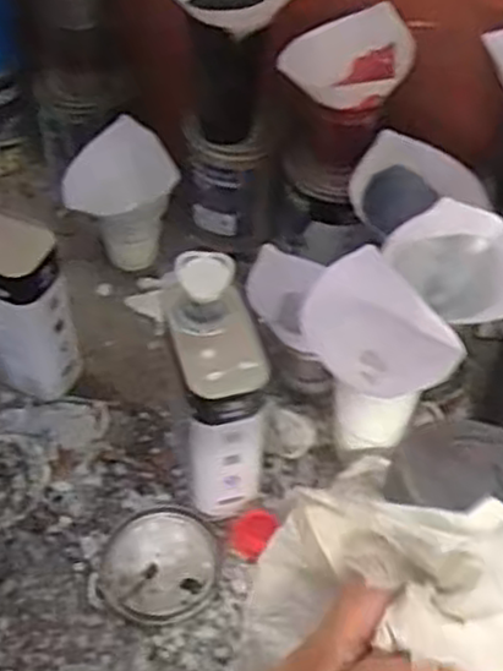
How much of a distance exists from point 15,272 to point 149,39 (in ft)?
0.879

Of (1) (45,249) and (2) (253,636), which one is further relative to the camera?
(1) (45,249)

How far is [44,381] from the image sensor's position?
2.649 feet

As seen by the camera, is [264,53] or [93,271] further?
[93,271]

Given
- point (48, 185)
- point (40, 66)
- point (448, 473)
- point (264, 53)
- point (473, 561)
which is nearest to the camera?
point (473, 561)

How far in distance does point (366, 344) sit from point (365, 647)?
0.403m

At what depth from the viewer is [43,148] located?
0.967 metres

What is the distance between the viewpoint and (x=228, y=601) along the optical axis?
705 millimetres

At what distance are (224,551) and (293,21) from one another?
46.4 centimetres

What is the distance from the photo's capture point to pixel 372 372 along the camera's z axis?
2.440ft

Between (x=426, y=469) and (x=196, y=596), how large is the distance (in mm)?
378

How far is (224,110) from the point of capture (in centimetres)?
84.3

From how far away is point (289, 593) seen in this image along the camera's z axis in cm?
38.9

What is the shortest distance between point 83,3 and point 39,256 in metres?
0.265

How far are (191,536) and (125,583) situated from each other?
2.54 inches

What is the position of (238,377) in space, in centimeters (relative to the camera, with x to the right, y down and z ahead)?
(-1.0, 3.0, 63.3)

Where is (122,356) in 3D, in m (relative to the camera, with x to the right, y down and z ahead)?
(-0.126, 0.021, 0.860)

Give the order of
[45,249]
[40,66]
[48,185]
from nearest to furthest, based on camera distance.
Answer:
[45,249], [40,66], [48,185]

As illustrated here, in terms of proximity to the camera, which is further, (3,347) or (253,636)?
(3,347)

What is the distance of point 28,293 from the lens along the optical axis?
2.318ft

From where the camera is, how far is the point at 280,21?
76.4 cm

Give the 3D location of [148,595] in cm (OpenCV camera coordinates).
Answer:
(-8.2, 20.6, 70.7)

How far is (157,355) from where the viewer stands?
866 mm
